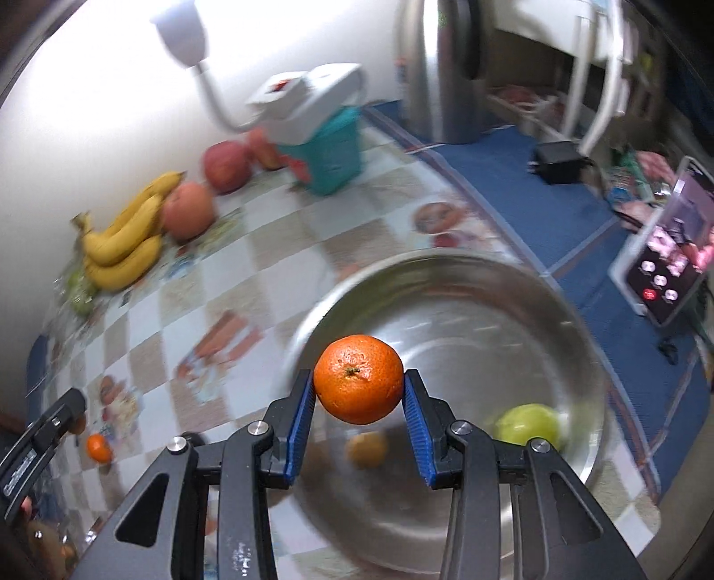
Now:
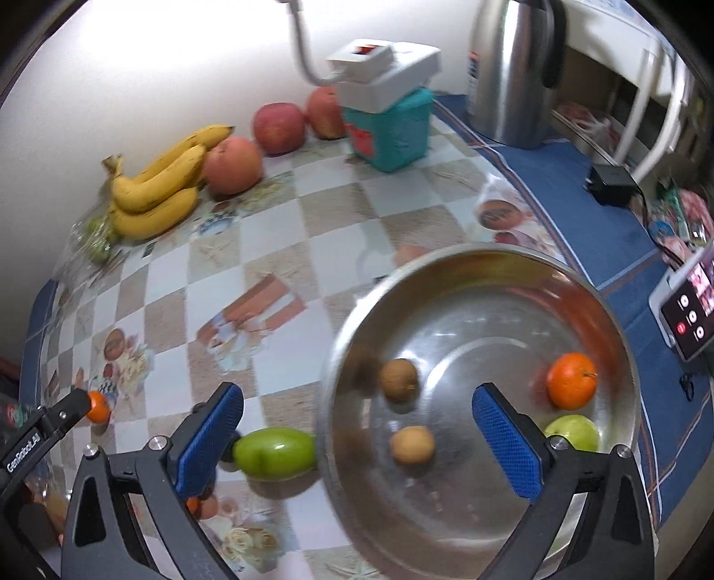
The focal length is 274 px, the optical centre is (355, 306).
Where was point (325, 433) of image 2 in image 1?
hidden
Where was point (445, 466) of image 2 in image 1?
[405, 467]
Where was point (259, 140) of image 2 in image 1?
[210, 181]
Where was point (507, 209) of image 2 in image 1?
[444, 210]
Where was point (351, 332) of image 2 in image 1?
[297, 354]
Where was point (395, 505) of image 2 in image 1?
[363, 506]
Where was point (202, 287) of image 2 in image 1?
[174, 329]
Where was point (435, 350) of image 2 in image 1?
hidden
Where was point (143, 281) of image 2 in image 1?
[124, 329]
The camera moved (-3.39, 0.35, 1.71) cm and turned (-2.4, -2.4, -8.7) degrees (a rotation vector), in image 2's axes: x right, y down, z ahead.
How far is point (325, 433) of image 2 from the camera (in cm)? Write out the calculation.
Match in image 1: hidden, so can't triangulate
Estimated depth ≈ 14.2 cm
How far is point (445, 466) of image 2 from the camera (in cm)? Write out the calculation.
Match in image 1: (405, 467)
Lens distortion: too large to triangulate
Estimated depth ≈ 15.1 cm
